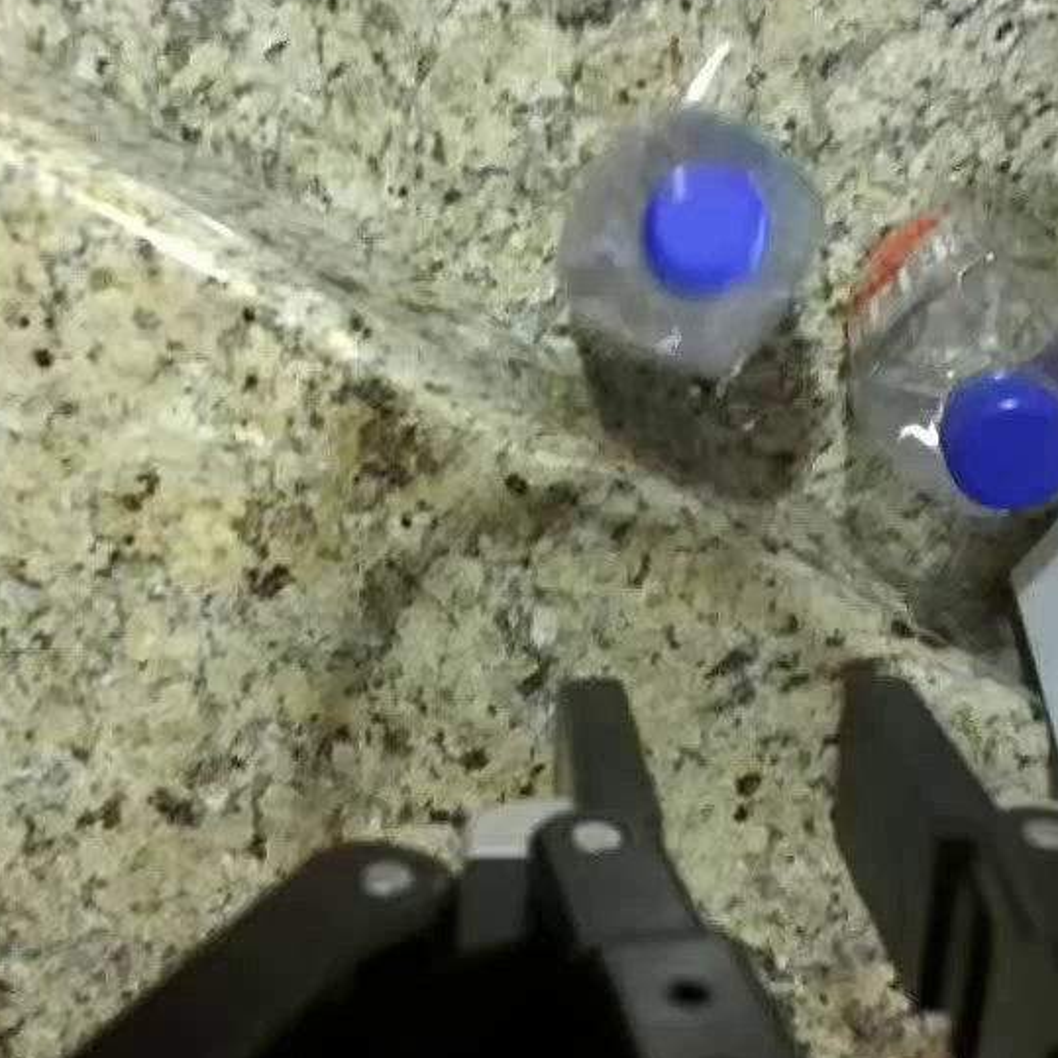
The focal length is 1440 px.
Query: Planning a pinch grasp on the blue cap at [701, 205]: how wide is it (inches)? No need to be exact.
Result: around 1 inch
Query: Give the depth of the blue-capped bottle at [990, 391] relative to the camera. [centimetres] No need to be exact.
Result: around 34 centimetres
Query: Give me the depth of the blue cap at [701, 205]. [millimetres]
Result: around 338 millimetres
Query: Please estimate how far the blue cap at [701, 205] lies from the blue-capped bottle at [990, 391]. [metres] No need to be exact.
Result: around 0.08 metres
